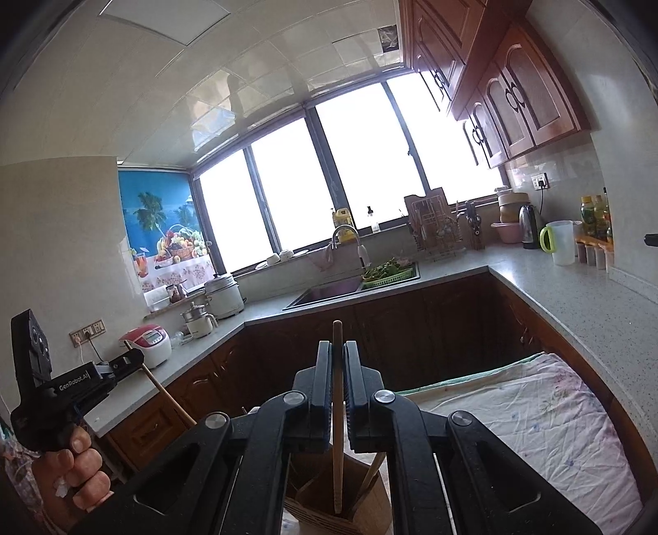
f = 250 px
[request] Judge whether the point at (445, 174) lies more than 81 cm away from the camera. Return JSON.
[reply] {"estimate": true}
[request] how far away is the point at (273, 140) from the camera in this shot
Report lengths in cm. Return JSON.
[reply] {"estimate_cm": 192.1}
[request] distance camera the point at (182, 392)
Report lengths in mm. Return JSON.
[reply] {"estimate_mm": 953}
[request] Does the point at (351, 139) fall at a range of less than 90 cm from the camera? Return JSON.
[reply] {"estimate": false}
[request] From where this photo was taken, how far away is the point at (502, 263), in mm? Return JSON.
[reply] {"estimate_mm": 970}
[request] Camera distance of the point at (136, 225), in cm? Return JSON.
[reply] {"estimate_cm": 146.9}
